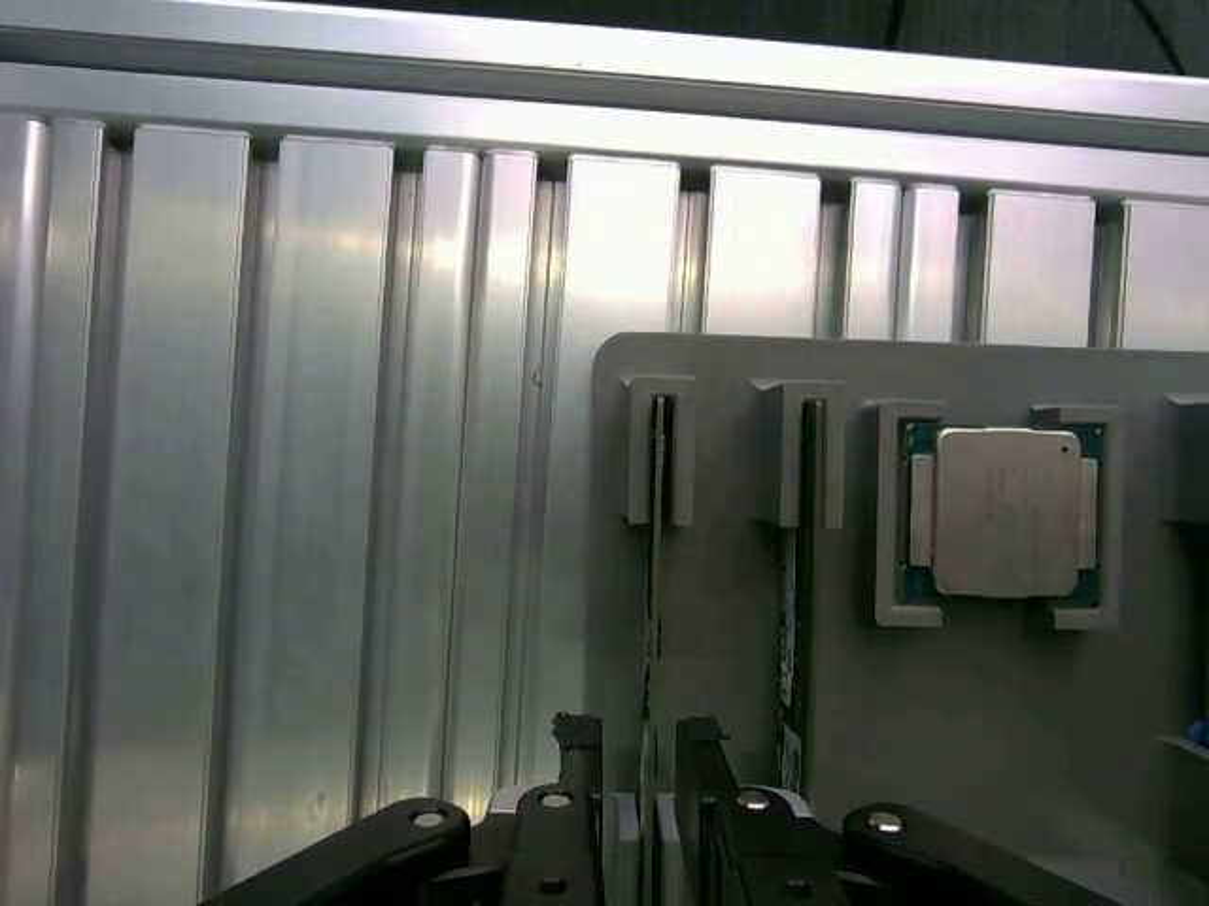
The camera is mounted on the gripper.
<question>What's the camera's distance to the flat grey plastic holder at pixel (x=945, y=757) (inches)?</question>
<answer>I'd estimate 7.9 in.</answer>
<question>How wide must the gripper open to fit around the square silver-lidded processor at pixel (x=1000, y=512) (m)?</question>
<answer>I'd estimate 0.038 m.</answer>
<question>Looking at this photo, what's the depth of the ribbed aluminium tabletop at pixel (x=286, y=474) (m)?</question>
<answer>It's about 0.203 m away.</answer>
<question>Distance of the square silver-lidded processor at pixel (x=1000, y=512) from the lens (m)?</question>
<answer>Roughly 0.188 m from the viewpoint.</answer>
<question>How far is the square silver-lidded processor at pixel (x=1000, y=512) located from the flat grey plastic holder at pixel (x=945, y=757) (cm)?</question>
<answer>They're about 6.9 cm apart.</answer>
